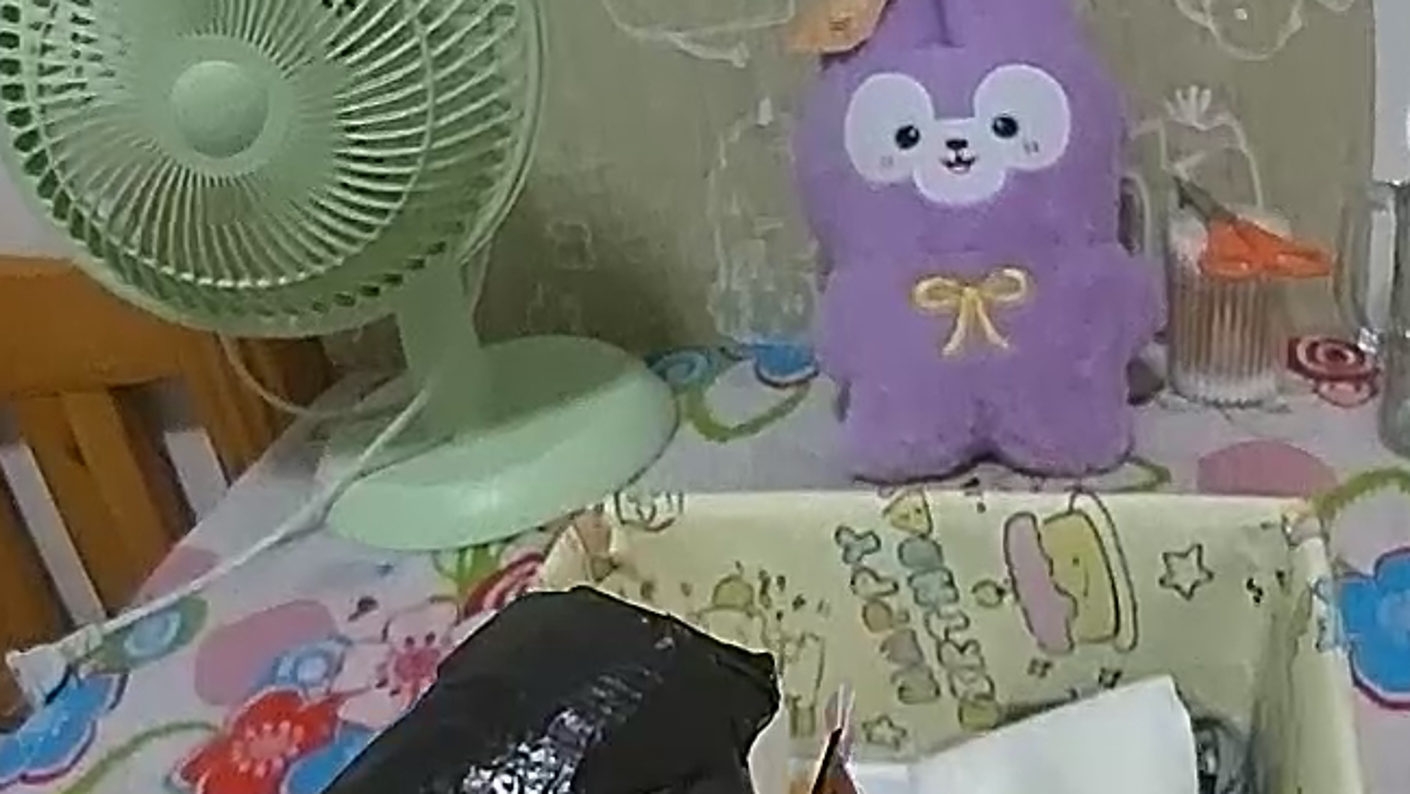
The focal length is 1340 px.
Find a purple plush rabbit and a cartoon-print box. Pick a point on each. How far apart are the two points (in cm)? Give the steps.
Purple plush rabbit: at (958, 153), depth: about 50.5 cm
Cartoon-print box: at (958, 605), depth: about 35.4 cm
Difference in the image plane: about 17.8 cm
Depth difference = 50.5 - 35.4 = 15.1 cm
Distance = sqrt(difference in the image plane^2 + depth difference^2) = sqrt(17.8^2 + 15.1^2) = 23.3 cm
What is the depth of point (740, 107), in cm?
60.8
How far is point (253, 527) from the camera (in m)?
0.586
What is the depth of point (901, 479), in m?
0.547
